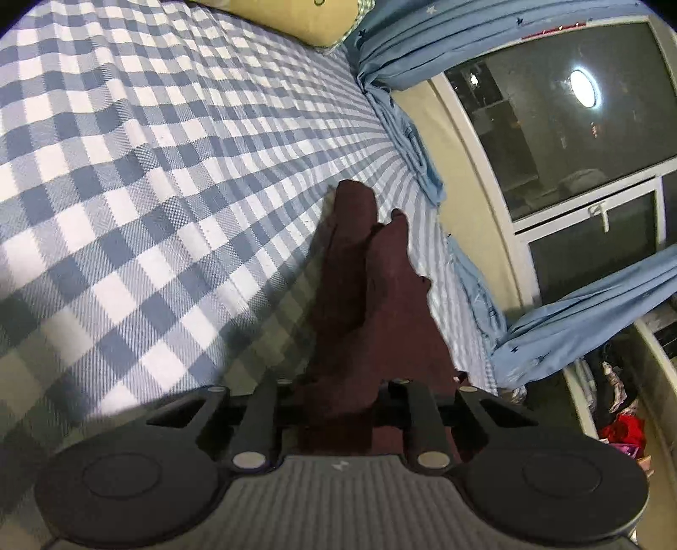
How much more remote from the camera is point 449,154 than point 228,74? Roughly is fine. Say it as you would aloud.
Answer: Nine hundred fifteen millimetres
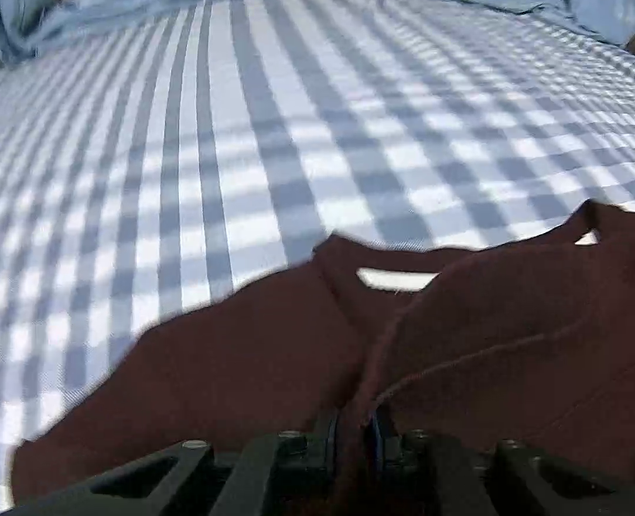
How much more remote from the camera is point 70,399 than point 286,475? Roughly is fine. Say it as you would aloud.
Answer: One hundred eleven millimetres
